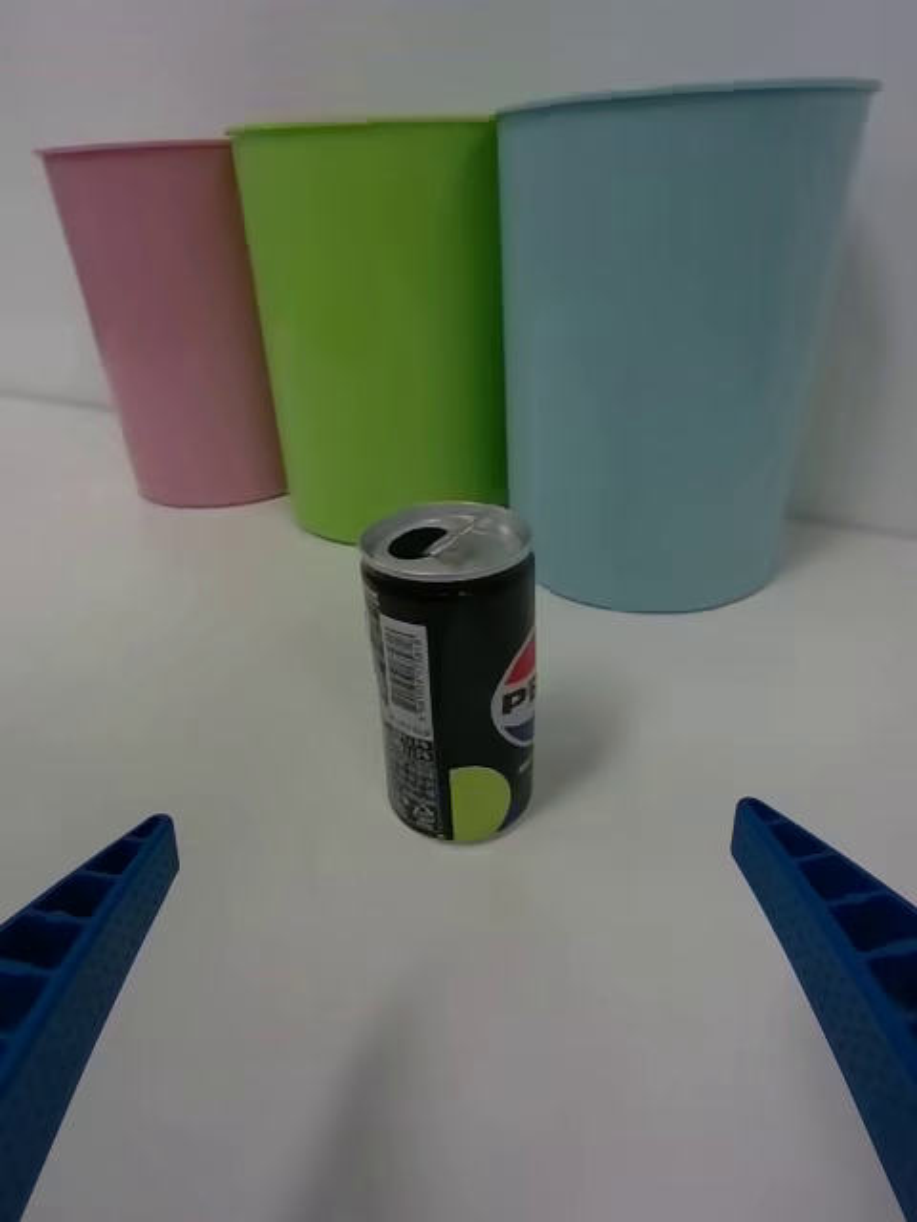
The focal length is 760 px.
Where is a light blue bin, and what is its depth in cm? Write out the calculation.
Position in the image: (663, 302)
Edge pixels: (686, 88), (703, 606)
Apparent span = √((703 - 686)² + (606 - 88)²) = 518 px
Real span ≈ 21.8 cm
Distance = focal length · real span / apparent span = 760 · 21.8 / 518 = 32.0 cm
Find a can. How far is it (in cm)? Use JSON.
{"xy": [449, 613], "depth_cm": 20.9}
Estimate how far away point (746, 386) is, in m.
0.32
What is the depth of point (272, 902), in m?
0.24
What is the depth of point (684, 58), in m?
0.39
